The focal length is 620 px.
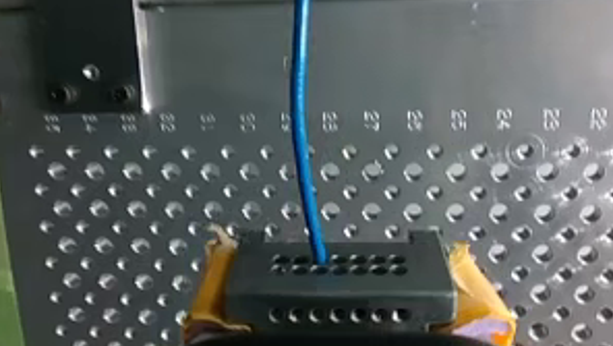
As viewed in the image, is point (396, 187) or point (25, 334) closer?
point (396, 187)

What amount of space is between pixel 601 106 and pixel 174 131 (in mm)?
198

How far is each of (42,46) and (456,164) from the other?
207mm

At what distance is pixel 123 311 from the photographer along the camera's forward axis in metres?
0.337

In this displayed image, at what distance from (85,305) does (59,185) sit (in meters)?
0.067

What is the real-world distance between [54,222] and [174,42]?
11.6 cm

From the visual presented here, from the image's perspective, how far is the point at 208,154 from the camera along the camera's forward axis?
30.8 centimetres

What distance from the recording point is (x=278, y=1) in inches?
11.21

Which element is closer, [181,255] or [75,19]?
[75,19]

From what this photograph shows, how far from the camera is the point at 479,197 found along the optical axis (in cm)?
29.2

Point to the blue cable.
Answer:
[301, 69]

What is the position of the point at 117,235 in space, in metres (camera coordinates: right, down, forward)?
(-0.098, 0.032, 0.326)

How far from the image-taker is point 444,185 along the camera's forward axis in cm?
29.1

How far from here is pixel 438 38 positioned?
0.908 feet

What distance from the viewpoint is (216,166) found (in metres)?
0.310

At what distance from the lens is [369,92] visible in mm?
287

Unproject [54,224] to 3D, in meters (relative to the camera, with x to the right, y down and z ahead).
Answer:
(-0.131, 0.027, 0.331)

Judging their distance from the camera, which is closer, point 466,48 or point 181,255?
point 466,48

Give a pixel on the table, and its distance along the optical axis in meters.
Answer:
(611, 255), 0.286 meters
